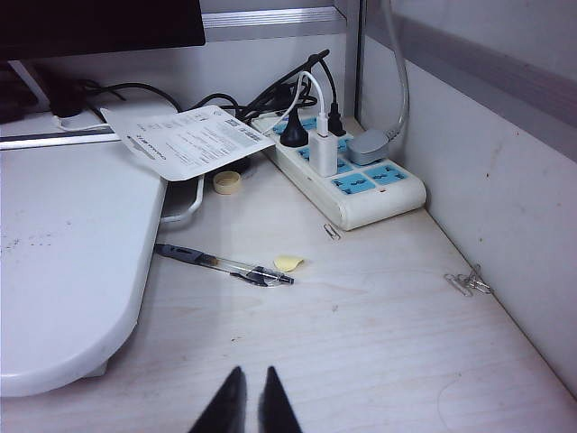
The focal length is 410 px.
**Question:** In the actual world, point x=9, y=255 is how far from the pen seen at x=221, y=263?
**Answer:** approx. 0.155 metres

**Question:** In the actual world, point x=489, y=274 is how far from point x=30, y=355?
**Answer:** approx. 0.317 metres

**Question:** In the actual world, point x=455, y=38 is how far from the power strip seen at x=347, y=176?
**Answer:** approx. 0.153 metres

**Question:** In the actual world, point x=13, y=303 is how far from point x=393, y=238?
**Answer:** approx. 0.300 metres

